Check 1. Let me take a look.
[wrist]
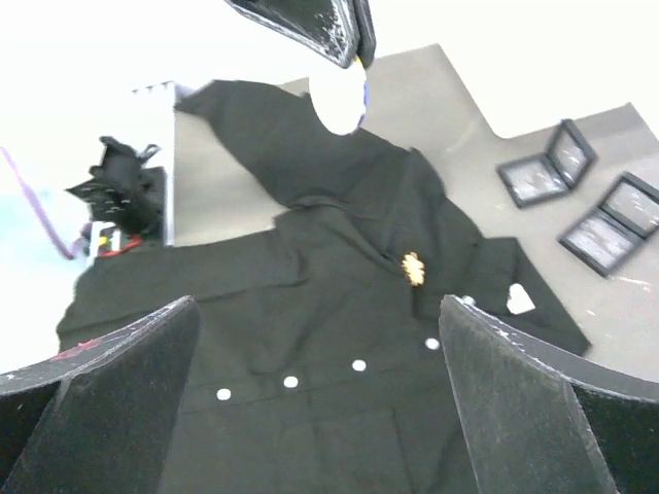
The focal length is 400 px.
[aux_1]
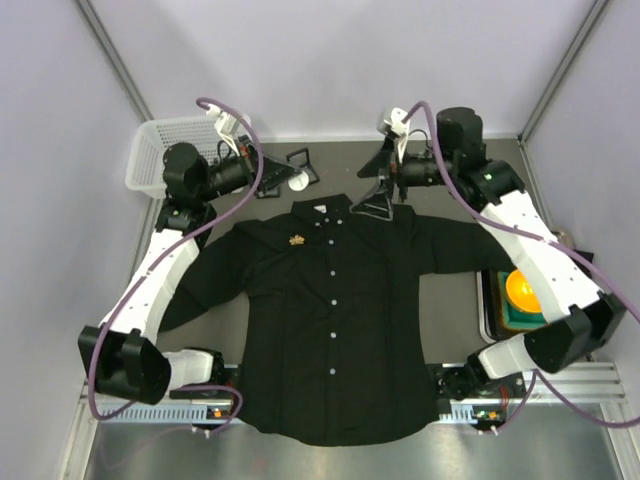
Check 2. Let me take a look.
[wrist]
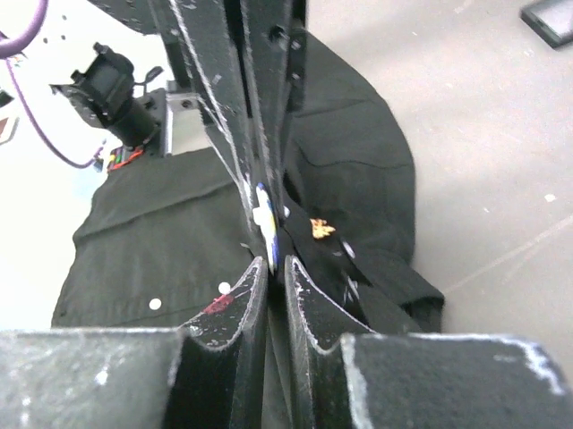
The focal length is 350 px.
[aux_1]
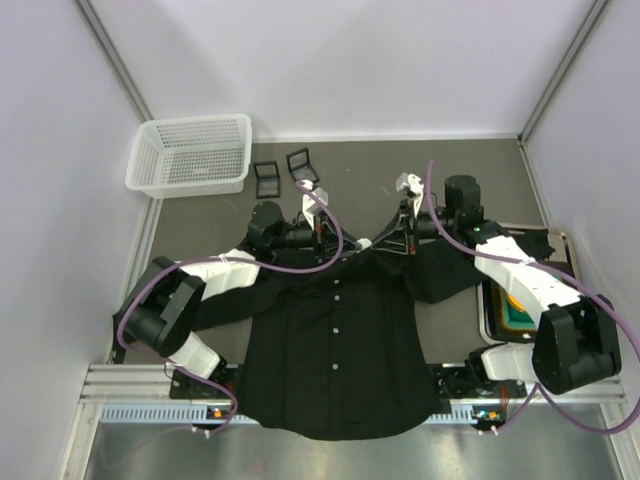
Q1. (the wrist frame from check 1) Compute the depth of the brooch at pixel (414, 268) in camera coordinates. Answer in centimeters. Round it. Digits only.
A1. 50

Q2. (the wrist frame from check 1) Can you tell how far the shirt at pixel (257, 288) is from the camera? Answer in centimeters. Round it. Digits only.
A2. 53

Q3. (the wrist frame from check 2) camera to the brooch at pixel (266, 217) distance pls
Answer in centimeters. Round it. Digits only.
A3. 16

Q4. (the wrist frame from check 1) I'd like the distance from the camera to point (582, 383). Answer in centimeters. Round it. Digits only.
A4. 7

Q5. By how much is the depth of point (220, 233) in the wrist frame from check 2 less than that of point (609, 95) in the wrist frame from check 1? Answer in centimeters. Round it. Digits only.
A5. 18

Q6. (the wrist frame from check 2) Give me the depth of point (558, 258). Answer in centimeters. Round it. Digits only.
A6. 28

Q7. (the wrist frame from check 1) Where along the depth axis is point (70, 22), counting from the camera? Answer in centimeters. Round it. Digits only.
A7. 64

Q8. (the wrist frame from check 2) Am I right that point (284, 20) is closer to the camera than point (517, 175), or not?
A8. yes

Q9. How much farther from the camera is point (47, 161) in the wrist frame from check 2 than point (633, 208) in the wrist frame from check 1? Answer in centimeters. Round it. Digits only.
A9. 12

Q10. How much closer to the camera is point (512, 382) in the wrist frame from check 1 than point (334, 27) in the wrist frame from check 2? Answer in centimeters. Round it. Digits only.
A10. 42

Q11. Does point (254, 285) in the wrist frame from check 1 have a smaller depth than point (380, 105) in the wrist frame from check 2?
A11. no

